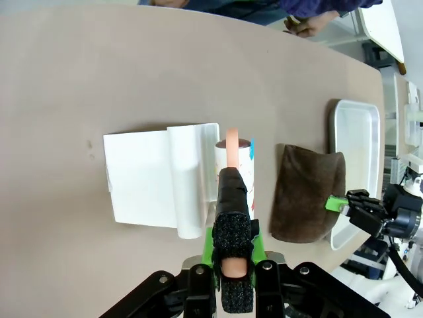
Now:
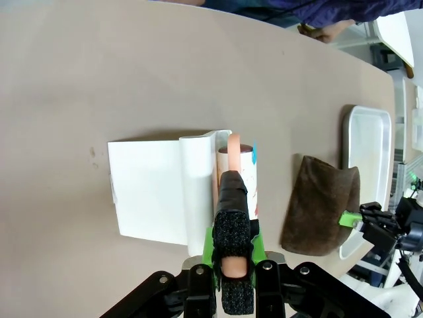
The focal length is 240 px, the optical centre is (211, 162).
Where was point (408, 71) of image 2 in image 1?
[401, 68]
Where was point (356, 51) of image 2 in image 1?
[347, 49]
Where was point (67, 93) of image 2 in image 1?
[66, 90]
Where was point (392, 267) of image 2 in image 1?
[389, 262]
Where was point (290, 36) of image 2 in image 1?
[274, 34]
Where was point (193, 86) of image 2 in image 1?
[181, 83]
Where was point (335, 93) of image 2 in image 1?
[320, 87]
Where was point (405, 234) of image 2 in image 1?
[392, 219]
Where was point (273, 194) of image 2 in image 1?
[261, 184]
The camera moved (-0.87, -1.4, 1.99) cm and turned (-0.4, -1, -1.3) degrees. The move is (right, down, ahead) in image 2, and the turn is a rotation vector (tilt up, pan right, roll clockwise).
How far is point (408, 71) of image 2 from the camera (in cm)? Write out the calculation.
Match in image 1: (401, 68)
Lens distortion: too large to triangulate
Depth ≈ 207.4 cm
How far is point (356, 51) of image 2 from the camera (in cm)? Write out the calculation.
Match in image 1: (347, 49)
Lens distortion: too large to triangulate
Depth ≈ 203.9 cm
